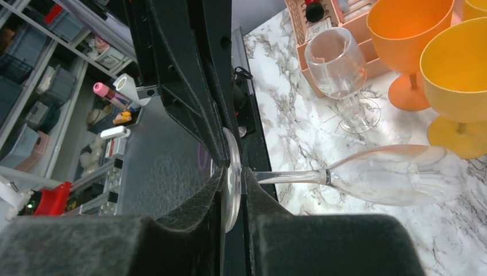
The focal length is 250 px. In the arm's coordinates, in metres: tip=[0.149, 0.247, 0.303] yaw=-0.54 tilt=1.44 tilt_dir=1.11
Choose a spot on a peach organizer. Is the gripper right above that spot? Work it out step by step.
Peach organizer: at (378, 69)
Going straight down, the gripper lands at: (348, 241)
Gap right in the picture ≈ 0.113 m
Gap up in the picture ≈ 0.268 m
Picture right, in the arm's axes = (cos(yaw), sin(yaw)) = (cos(-0.54), sin(-0.54)) = (0.858, -0.514)
Picture up, in the arm's axes = (-sin(yaw), cos(yaw)) = (0.514, 0.858)
Move = gap right × picture right + gap up × picture up = 0.113 × (0.858, -0.514) + 0.268 × (0.514, 0.858) = (0.235, 0.172) m
Goal = tip + move = (0.149, 0.247) + (0.235, 0.172) = (0.384, 0.419) m
Distance to move = √(0.235² + 0.172²) = 0.291 m
Lined up (within 0.02 m)? 0.291 ≥ 0.02, so no
